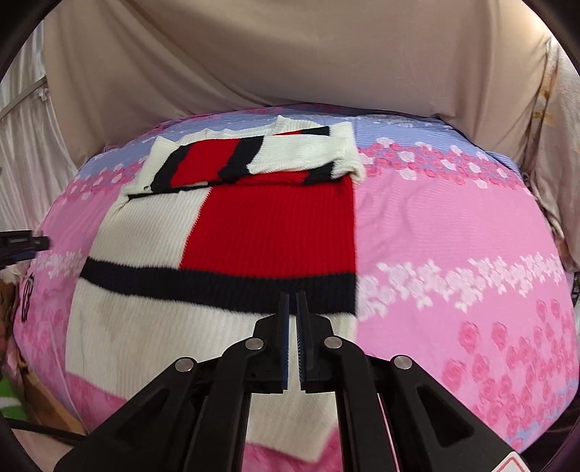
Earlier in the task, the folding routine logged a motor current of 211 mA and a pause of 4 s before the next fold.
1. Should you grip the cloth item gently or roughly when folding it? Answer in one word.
Gently
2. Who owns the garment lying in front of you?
I can't tell who owns it from a photo.
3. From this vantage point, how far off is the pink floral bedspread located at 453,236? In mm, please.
264
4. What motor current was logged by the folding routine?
The logged motor current was 211 mA.
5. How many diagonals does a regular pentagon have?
A regular pentagon has five diagonals.
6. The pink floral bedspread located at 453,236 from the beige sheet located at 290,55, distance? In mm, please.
479
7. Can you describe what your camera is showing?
A partly folded garment with cream, red and black blocks lies on a pink floral cover, with your black gripper in front and plain beige fabric behind.
